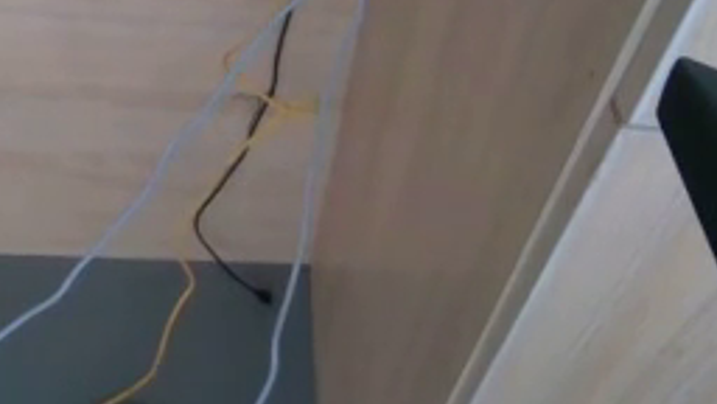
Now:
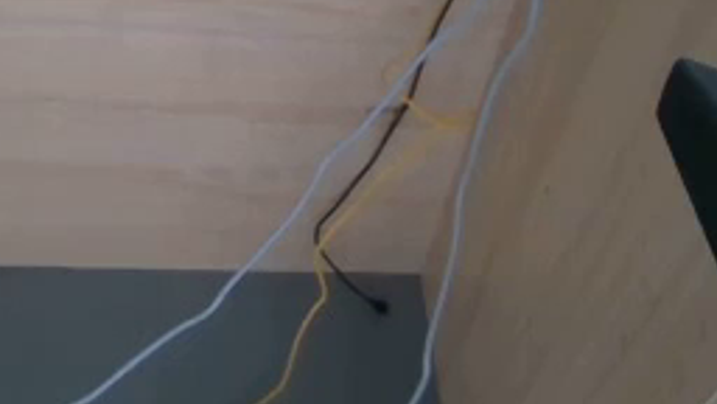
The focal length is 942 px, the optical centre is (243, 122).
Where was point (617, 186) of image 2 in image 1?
[417, 170]
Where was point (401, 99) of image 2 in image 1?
[259, 86]
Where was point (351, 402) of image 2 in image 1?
[223, 390]
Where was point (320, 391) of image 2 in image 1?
[193, 379]
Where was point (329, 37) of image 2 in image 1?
[182, 22]
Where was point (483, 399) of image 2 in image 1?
[337, 388]
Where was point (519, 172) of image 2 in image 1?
[362, 159]
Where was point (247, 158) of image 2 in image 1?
[117, 144]
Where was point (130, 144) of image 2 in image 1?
out of view
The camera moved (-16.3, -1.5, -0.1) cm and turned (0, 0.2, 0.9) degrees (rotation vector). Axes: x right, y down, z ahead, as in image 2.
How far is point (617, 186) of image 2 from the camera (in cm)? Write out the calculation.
In image 1: (417, 170)
Lens distortion: small
Corrected for the turn = (417, 170) rotated by (0, -0.2, -0.9) degrees = (414, 167)
Disparity in x = 414 − 617 = -203 px
Pixels from centre = 414 − 243 = 171 px
Depth = (focal length × move right − pixels from centre × move ahead) ÷ disparity = (942 × (-16.3) − 171 × (-0.1)) ÷ (-203) = (-15354.6 − (-17.1)) ÷ (-203) = -15337.5 ÷ (-203) = 75.6 cm
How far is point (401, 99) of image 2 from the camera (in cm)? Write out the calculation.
In image 1: (259, 86)
Lens distortion: small
Corrected for the turn = (259, 86) rotated by (0, -0.2, -0.9) degrees = (255, 86)
Disparity in x = 255 − 401 = -146 px
Pixels from centre = 255 − 243 = 12 px
Depth = (focal length × move right − pixels from centre × move ahead) ÷ disparity = (942 × (-16.3) − 12 × (-0.1)) ÷ (-146) = (-15354.6 − (-1.2)) ÷ (-146) = -15353.4 ÷ (-146) = 105.2 cm
